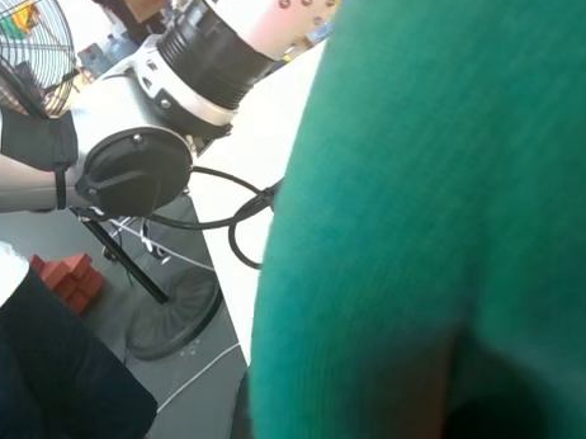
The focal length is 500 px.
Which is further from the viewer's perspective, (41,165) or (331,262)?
(41,165)

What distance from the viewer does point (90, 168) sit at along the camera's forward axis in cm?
28.5

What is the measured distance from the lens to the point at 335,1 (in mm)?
271

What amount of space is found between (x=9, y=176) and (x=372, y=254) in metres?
0.277

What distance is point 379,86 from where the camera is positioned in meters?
0.056

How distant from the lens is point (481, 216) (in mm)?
57

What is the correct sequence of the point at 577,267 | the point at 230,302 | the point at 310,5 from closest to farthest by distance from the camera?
the point at 577,267, the point at 310,5, the point at 230,302

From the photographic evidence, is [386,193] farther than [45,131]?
No

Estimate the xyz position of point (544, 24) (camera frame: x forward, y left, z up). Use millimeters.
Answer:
(54, -28, 22)

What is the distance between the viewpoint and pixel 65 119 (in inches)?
11.68

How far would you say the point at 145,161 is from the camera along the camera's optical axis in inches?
11.39

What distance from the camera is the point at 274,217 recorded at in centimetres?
6.3

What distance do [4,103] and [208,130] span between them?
120 millimetres

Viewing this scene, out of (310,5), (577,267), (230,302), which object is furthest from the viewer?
(230,302)

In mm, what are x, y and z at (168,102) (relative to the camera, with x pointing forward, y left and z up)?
(288, 70, 66)

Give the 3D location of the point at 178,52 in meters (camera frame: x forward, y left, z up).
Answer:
(0.283, 0.063, 0.092)

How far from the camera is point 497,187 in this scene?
5.6 cm

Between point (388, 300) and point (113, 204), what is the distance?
26.7 cm

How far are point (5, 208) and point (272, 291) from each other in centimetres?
27.8

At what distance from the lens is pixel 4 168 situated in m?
0.278

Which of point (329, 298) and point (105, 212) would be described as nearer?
point (329, 298)

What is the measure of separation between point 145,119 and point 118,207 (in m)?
0.054
